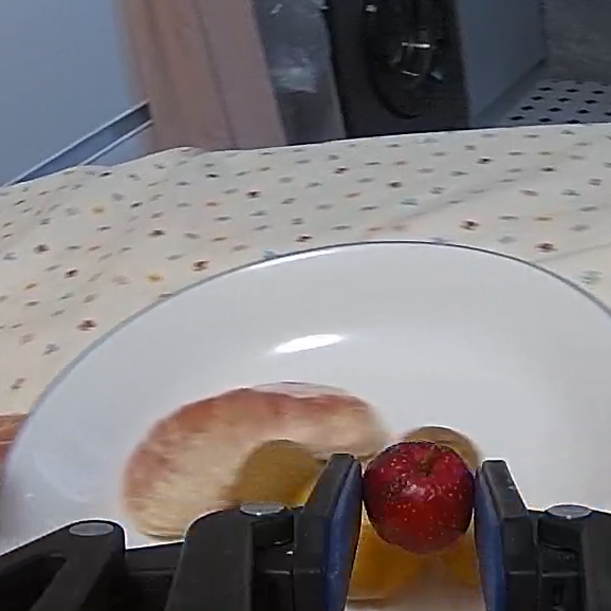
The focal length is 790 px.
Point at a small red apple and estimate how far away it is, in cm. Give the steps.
Location: (414, 483)
Endpoints: (418, 441), (418, 552)
Apparent size = 552 - 441 = 111 px
True size ≈ 2.0 cm
Distance from the camera = focal length * true size / apparent size = 790 * 2.0 / 111 = 14.2 cm
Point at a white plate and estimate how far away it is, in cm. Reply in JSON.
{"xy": [485, 345], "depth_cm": 27.9}
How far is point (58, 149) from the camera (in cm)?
110.1
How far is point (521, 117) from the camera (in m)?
2.466
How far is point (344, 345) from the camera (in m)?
0.298
